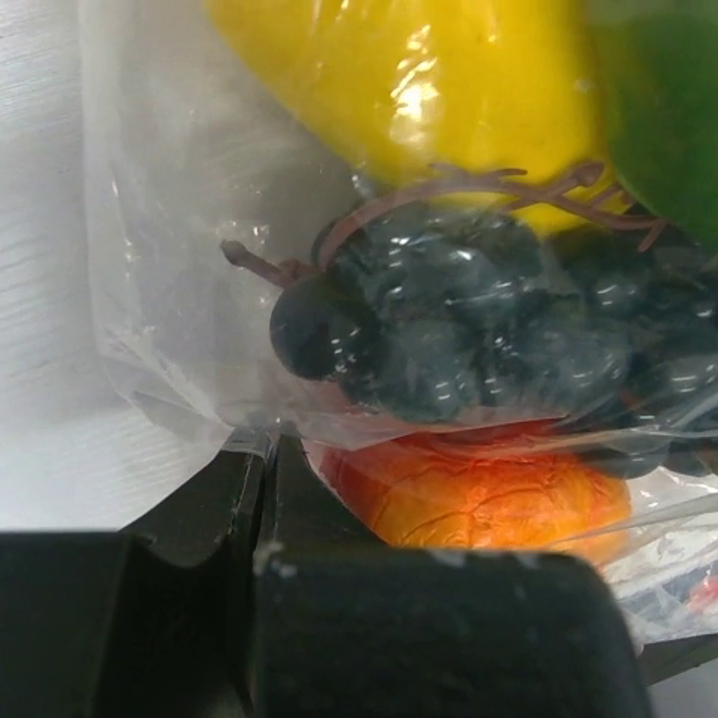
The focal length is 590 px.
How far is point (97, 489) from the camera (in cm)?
17.0
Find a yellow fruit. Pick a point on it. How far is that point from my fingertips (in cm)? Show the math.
Where the fingertips would meet: at (270, 433), depth ≈ 14.9 cm
Yellow fruit: at (480, 86), depth ≈ 9.8 cm
Forward = object depth - fingertip depth = 9.8 - 14.9 = -5.1 cm
Right of the fingertips ≈ 3.7 cm
Down from the fingertips ≈ -6.4 cm
Straight-line distance = sqrt(forward^2 + right^2 + down^2) = sqrt((-5.1)^2 + 3.7^2 + (-6.4)^2) = 9.0 cm
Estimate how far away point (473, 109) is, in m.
0.100
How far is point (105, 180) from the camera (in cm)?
12.3
